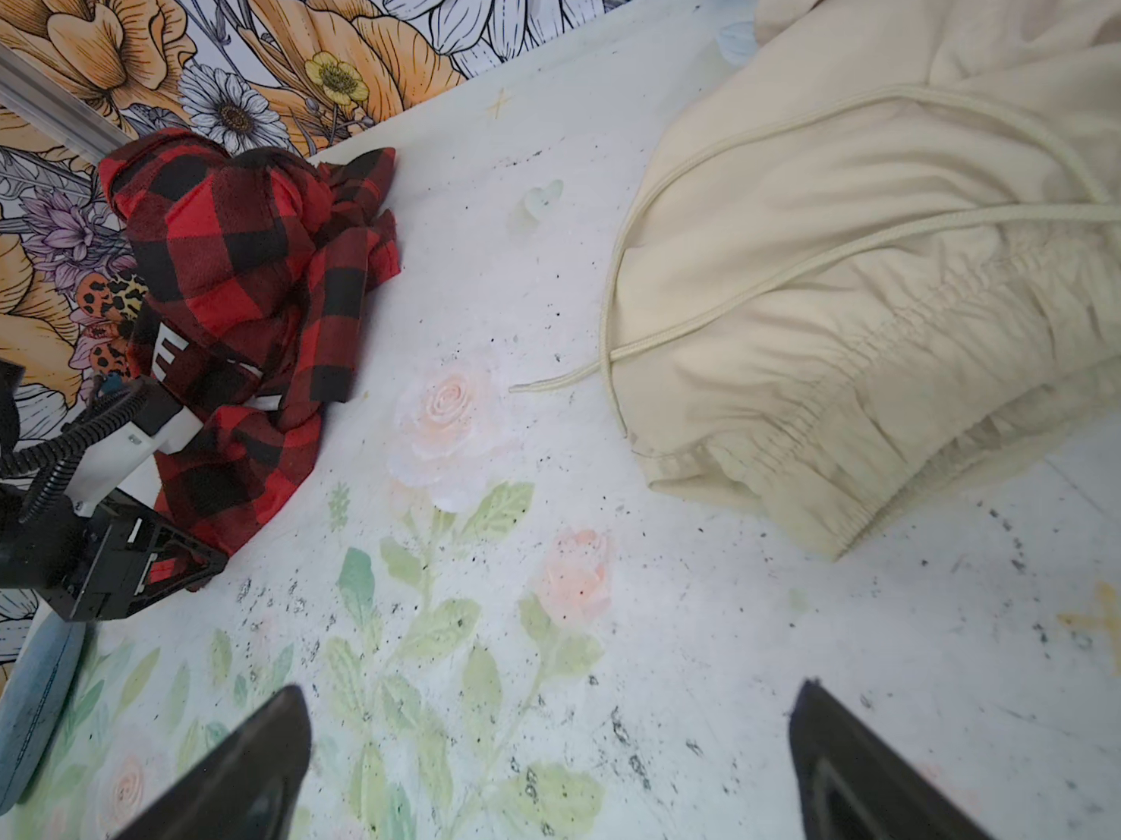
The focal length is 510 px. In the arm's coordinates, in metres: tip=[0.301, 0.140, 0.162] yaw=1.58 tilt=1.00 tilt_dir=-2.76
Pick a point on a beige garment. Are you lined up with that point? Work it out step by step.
Beige garment: pixel (889, 374)
Where the gripper would land, going straight down: (724, 683)
Error right in the picture ≈ 0.082 m
Error up in the picture ≈ 0.093 m
Picture right, in the arm's axes = (cos(yaw), sin(yaw)) = (cos(1.58), sin(1.58)) = (-0.009, 1.000)
Picture up, in the arm's axes = (-sin(yaw), cos(yaw)) = (-1.000, -0.009)
Move = error right * picture right + error up * picture up = 0.082 * (-0.009, 1.000) + 0.093 * (-1.000, -0.009) = (-0.094, 0.081) m
New position = tip + move = (0.301, 0.140) + (-0.094, 0.081) = (0.207, 0.221) m
Length of the move = sqrt((-0.094)^2 + 0.081^2) = 0.124 m
Lined up (within 0.02 m)? 0.124 >= 0.02, so no
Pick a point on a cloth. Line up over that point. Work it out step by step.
Cloth: pixel (261, 235)
Where the gripper would land, going straight down: (724, 683)
Error right in the picture ≈ -0.265 m
Error up in the picture ≈ 0.272 m
Picture right, in the arm's axes = (cos(yaw), sin(yaw)) = (cos(1.58), sin(1.58)) = (-0.009, 1.000)
Picture up, in the arm's axes = (-sin(yaw), cos(yaw)) = (-1.000, -0.009)
Move = error right * picture right + error up * picture up = -0.265 * (-0.009, 1.000) + 0.272 * (-1.000, -0.009) = (-0.270, -0.267) m
New position = tip + move = (0.301, 0.140) + (-0.270, -0.267) = (0.031, -0.127) m
Length of the move = sqrt((-0.270)^2 + (-0.267)^2) = 0.380 m
Lined up already (within 0.02 m)? 0.380 >= 0.02, so no
